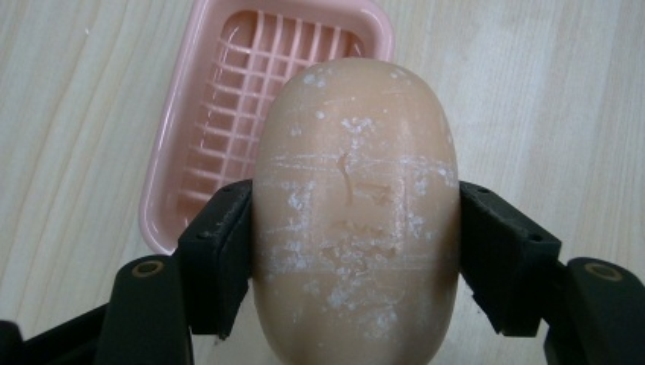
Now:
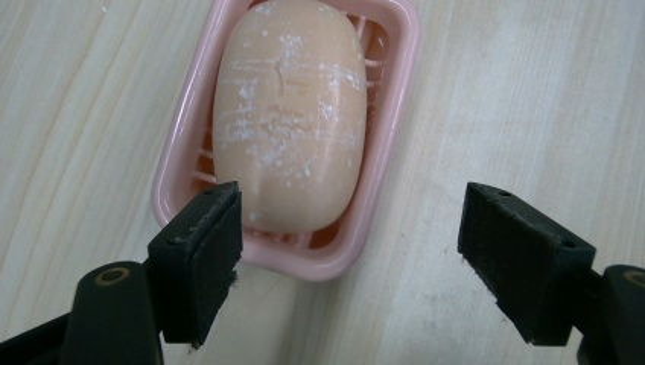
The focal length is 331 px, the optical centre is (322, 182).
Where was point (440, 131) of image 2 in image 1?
hidden
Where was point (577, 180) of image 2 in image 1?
[561, 177]
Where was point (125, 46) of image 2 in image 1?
[110, 67]
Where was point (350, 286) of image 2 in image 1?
hidden
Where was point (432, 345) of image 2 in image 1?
hidden
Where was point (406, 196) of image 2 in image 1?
hidden
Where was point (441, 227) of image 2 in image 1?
hidden
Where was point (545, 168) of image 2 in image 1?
[530, 167]
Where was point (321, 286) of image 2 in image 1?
hidden
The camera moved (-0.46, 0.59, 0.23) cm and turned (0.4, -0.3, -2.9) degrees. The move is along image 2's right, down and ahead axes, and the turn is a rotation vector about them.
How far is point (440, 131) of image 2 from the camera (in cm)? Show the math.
Match in image 1: hidden, so can't triangulate
Estimated depth: about 16.0 cm
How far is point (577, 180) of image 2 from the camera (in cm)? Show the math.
Match in image 1: (561, 177)
Lens distortion: small
Corrected for the turn = (561, 177) rotated by (-0.4, 0.3, 2.9) degrees = (564, 191)
Parallax in x = 564 - 577 = -13 px
Pixels from centre = 564 - 322 = 242 px
Depth = (focal length * move right - pixels from centre * move ahead) / parallax = (331 * (-0.46) - 242 * 0.23) / (-13) = (-152.26 - 55.66) / (-13) = -207.92 / (-13) = 16.0 cm
